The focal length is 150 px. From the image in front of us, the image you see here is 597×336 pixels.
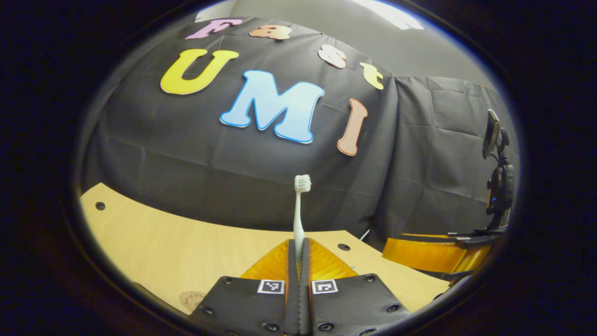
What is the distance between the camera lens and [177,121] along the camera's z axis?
429mm

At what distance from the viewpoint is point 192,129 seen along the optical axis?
471 mm

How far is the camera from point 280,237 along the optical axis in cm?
51.7

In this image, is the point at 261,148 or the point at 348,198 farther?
the point at 348,198

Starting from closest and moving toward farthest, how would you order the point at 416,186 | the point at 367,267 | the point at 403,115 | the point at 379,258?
the point at 367,267 < the point at 379,258 < the point at 416,186 < the point at 403,115

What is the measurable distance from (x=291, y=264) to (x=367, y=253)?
0.60 metres

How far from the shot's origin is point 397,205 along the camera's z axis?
0.77m

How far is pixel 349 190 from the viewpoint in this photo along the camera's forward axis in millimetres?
802

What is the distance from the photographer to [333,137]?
704mm

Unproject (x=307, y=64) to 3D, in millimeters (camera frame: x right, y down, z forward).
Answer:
(46, -655, 613)

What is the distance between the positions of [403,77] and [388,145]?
30.85 inches

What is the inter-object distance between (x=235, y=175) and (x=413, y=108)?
123.3cm

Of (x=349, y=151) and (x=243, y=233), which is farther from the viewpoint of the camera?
(x=349, y=151)

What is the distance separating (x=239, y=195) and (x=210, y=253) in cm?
32.6

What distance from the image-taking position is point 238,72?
1.628 feet

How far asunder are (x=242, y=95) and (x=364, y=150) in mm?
725

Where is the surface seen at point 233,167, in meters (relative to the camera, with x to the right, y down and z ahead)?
(-0.263, -0.015, 0.565)

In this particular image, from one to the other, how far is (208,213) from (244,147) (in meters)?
0.36

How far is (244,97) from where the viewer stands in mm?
540

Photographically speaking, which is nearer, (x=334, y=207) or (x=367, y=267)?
(x=367, y=267)

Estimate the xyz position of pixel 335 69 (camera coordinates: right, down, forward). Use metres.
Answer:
(0.217, -0.676, 0.666)

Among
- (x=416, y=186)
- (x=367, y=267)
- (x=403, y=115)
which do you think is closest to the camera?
(x=367, y=267)

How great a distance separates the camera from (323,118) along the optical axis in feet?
2.21
